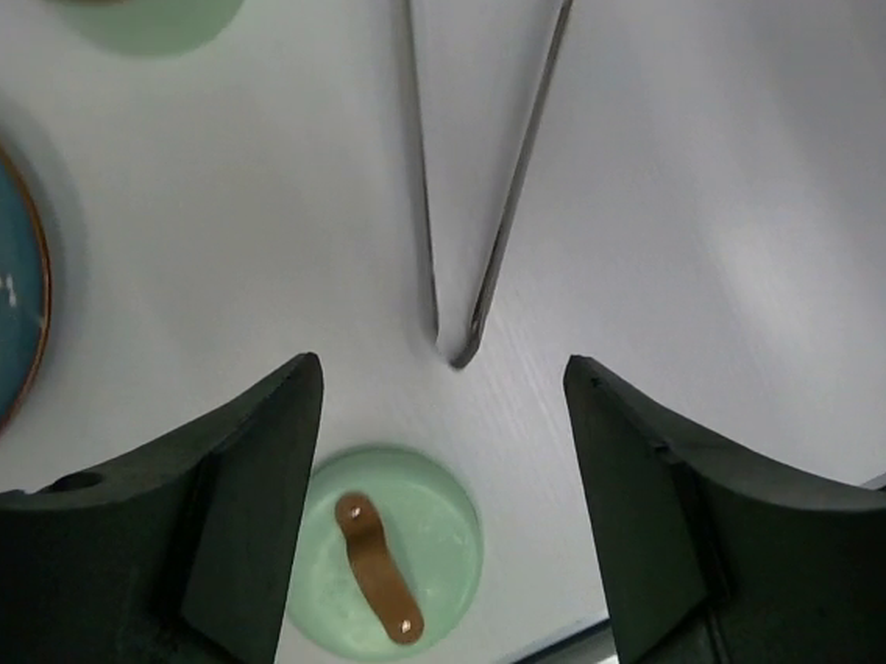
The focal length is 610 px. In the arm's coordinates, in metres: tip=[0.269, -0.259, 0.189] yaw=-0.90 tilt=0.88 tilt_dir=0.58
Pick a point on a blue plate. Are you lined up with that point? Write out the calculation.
Blue plate: pixel (2, 254)
Going straight down, the gripper lands at: (414, 334)
Error right in the picture ~ -0.193 m
Error up in the picture ~ 0.035 m
Picture right, in the arm's axes = (cos(yaw), sin(yaw)) = (cos(-0.90), sin(-0.90)) = (0.622, -0.783)
Picture up, in the arm's axes = (-sin(yaw), cos(yaw)) = (0.783, 0.622)
Move = error right * picture right + error up * picture up = -0.193 * (0.622, -0.783) + 0.035 * (0.783, 0.622) = (-0.093, 0.173) m
Target = tip + move = (0.269, -0.259) + (-0.093, 0.173) = (0.176, -0.086) m
Distance to move = sqrt((-0.093)**2 + 0.173**2) = 0.196 m
Lined up (within 0.02 m)? 0.196 >= 0.02, so no
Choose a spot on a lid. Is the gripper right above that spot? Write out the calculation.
Lid: pixel (425, 508)
Going straight down, the gripper lands at: (414, 334)
Error right in the picture ~ 0.006 m
Error up in the picture ~ -0.085 m
Picture right, in the arm's axes = (cos(yaw), sin(yaw)) = (cos(-0.90), sin(-0.90)) = (0.622, -0.783)
Picture up, in the arm's axes = (-sin(yaw), cos(yaw)) = (0.783, 0.622)
Move = error right * picture right + error up * picture up = 0.006 * (0.622, -0.783) + (-0.085) * (0.783, 0.622) = (-0.063, -0.058) m
Target = tip + move = (0.269, -0.259) + (-0.063, -0.058) = (0.206, -0.317) m
Distance to move = sqrt((-0.063)**2 + (-0.058)**2) = 0.086 m
Lined up (within 0.02 m)? 0.086 >= 0.02, so no
